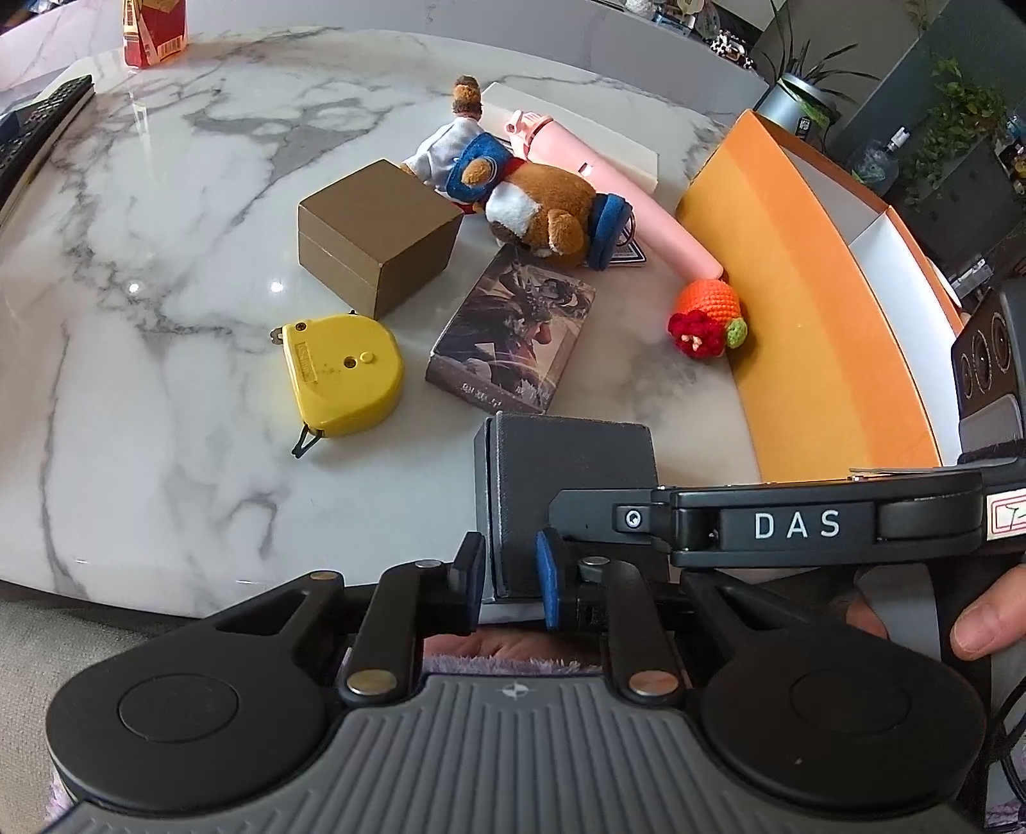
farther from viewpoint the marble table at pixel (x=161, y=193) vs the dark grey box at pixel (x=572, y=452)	The marble table.
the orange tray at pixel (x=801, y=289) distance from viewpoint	22.7 centimeters.
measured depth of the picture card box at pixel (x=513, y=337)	21.4 centimeters.
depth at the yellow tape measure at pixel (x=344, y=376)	18.6 centimeters.
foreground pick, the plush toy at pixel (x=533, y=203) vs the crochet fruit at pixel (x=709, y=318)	The plush toy.
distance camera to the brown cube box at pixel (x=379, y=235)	19.1 centimeters.
